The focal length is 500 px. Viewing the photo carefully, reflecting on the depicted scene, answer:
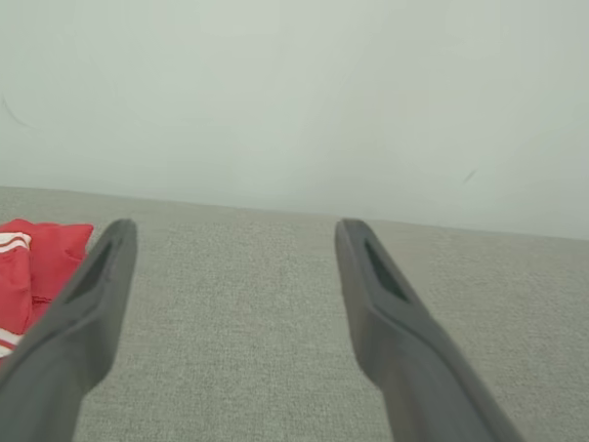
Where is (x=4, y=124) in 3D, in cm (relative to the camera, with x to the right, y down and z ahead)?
(-33.9, -11.2, 54.2)

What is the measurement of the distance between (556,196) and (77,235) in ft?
1.940

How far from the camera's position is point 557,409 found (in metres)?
0.302

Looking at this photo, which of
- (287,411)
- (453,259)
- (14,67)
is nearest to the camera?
(287,411)

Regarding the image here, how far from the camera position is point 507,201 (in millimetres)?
667

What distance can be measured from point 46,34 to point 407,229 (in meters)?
0.425

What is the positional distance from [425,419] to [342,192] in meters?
0.570

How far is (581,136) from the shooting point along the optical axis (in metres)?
0.632

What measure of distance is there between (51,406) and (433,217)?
2.088 ft

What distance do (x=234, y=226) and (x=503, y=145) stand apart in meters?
0.372

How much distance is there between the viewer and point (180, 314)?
0.312 m

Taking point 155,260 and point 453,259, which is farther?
point 453,259

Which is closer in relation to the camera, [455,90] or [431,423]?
[431,423]

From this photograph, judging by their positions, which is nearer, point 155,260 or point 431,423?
point 431,423

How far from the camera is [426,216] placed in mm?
664

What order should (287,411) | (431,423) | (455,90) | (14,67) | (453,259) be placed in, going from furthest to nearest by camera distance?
(455,90), (14,67), (453,259), (287,411), (431,423)

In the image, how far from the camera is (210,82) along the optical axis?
0.545 meters

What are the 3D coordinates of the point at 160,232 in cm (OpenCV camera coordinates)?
(-10.9, 1.0, 39.8)

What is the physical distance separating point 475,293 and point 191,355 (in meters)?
0.217

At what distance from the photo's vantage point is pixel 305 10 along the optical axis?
52.1 cm

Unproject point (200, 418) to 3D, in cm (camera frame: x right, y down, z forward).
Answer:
(-4.7, 9.9, 25.3)

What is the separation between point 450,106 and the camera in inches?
23.37

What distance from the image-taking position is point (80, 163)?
57.5 centimetres
